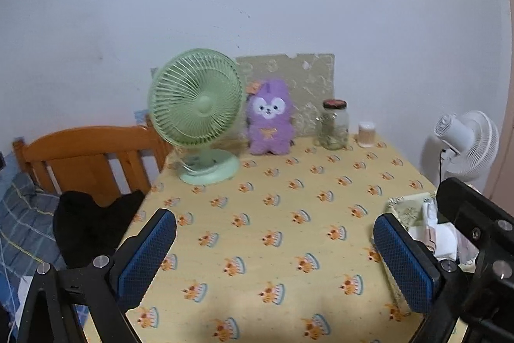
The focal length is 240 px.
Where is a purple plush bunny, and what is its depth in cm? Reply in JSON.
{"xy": [269, 108], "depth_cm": 68.3}
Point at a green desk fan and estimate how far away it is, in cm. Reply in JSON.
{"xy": [196, 96], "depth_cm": 45.7}
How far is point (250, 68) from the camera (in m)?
0.72
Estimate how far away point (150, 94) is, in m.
0.41
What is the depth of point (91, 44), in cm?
60.4
